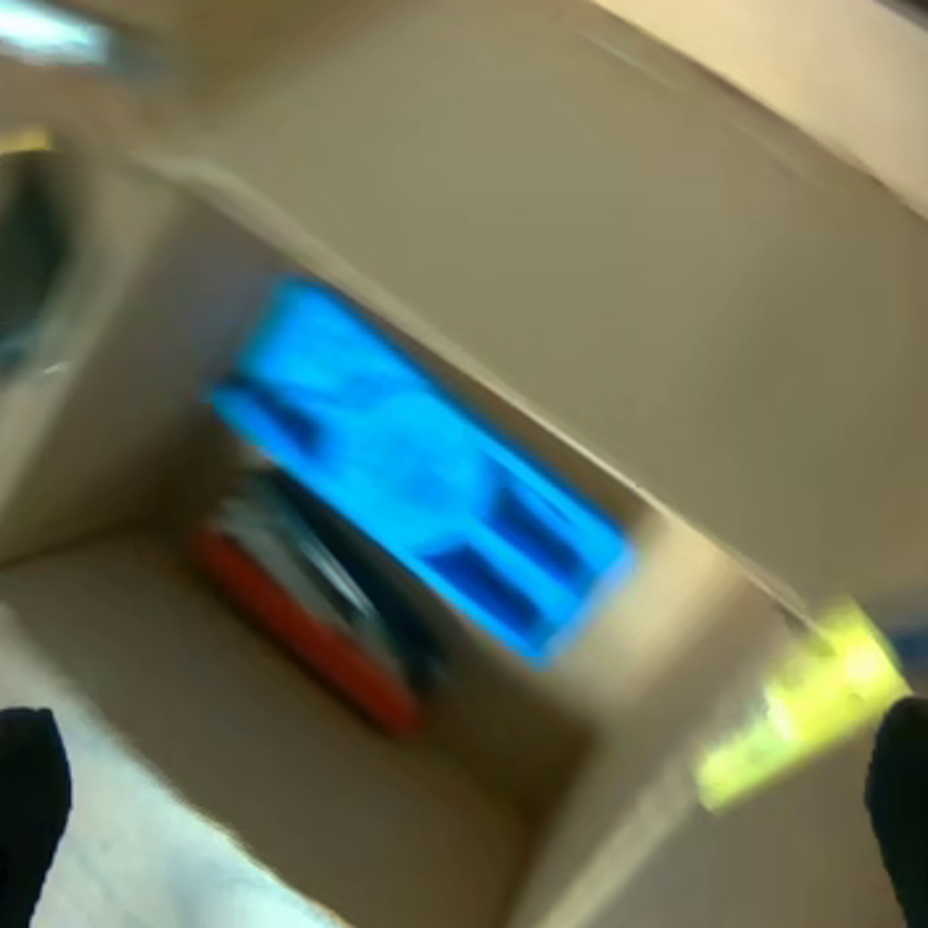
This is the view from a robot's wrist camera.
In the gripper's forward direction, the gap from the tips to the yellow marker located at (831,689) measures 7.6 cm.
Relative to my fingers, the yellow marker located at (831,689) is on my right.
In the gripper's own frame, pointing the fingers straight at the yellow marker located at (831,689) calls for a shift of 8.1 cm right and 5.3 cm down.
